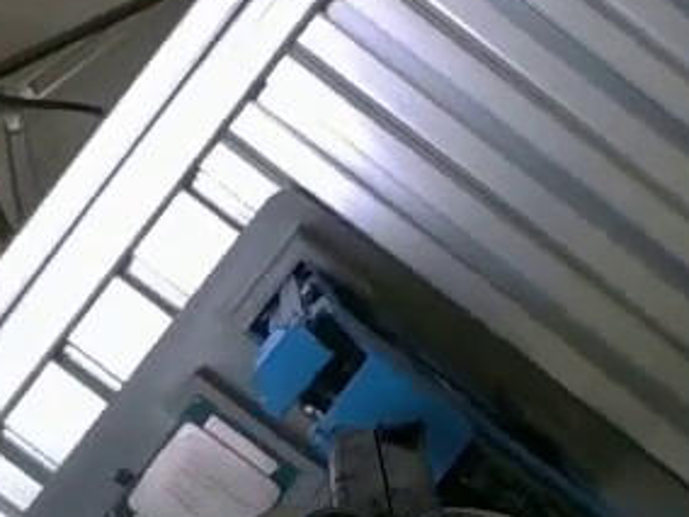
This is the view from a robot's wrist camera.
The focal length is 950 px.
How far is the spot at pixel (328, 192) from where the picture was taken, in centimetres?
34.4
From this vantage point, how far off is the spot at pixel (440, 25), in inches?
13.3
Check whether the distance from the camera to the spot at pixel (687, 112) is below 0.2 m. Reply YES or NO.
NO.
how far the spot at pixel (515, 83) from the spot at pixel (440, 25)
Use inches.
1.4
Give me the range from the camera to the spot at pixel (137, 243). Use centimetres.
34.5
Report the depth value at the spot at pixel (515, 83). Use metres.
0.342
